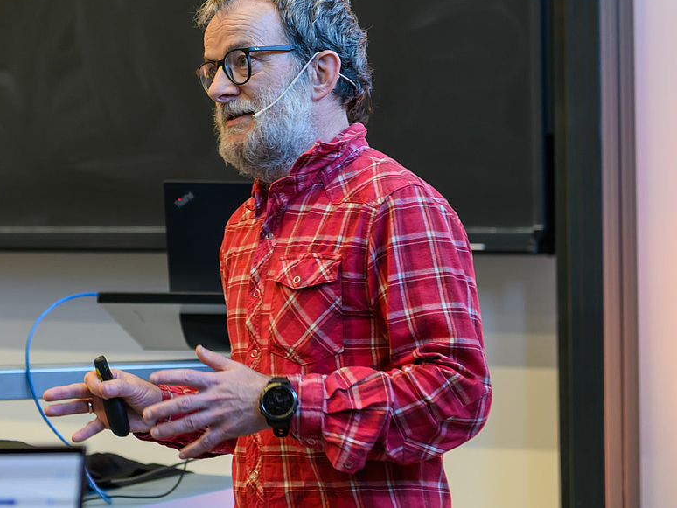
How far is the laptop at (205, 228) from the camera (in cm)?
410.6
